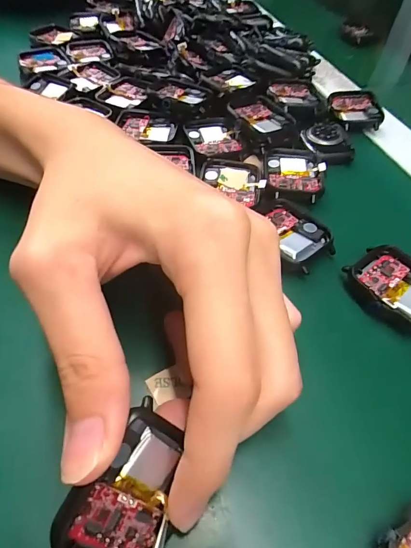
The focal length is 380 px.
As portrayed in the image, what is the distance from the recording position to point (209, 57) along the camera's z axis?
311 mm

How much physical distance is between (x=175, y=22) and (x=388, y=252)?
275mm

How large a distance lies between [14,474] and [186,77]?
27.9 cm

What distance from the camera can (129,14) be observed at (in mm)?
356

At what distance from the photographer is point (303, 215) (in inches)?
8.37

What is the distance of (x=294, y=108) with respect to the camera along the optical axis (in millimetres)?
271

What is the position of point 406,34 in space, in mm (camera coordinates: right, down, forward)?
(414, -494, 775)

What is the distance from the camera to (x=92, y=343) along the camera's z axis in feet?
0.364

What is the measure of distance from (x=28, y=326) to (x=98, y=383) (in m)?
0.077

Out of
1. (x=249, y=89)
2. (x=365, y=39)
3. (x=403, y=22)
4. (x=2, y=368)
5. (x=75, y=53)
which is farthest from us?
(x=403, y=22)

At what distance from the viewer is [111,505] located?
0.110m

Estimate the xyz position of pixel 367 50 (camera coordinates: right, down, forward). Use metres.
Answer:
(0.185, -0.255, 0.430)

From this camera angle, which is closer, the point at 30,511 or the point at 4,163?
the point at 30,511

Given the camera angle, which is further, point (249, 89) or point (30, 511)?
point (249, 89)

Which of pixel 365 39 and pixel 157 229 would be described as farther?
pixel 365 39

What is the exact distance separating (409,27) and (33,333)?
932 millimetres

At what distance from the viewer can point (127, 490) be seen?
0.115m

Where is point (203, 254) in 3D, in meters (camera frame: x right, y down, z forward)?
(0.000, -0.006, 0.108)

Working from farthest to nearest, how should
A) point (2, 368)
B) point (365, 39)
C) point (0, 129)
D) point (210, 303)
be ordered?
1. point (365, 39)
2. point (0, 129)
3. point (2, 368)
4. point (210, 303)

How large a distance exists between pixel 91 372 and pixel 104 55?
0.314 meters

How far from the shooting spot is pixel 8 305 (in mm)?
174

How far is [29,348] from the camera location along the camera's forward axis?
16.1 centimetres

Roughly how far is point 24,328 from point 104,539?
9.4 centimetres
